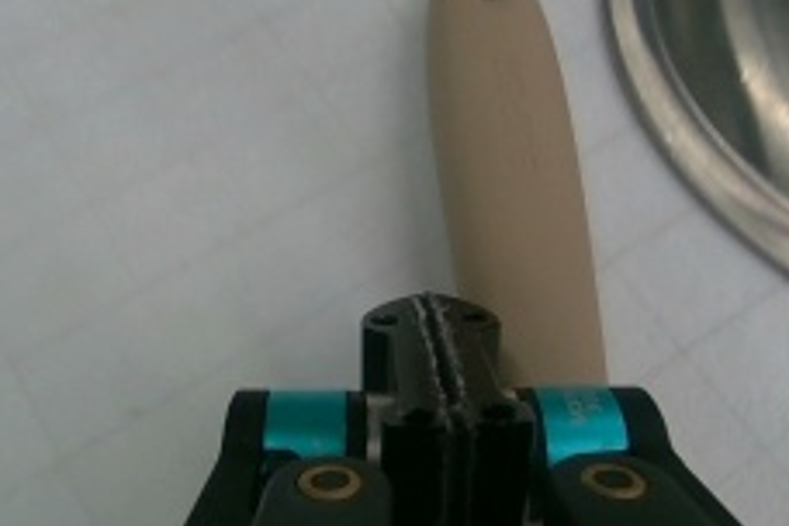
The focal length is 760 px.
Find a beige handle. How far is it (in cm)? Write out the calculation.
Position in the image: (496, 88)
Edges: (441, 175), (575, 155)
Apparent span = √((575 - 441)² + (175 - 155)²) = 135 px
Actual span ≈ 2.2 cm
Distance from the camera = focal length × actual span / apparent span = 760 × 2.2 / 135 = 12.4 cm
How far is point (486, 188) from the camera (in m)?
0.121
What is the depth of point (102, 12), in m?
0.149
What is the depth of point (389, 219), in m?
0.133
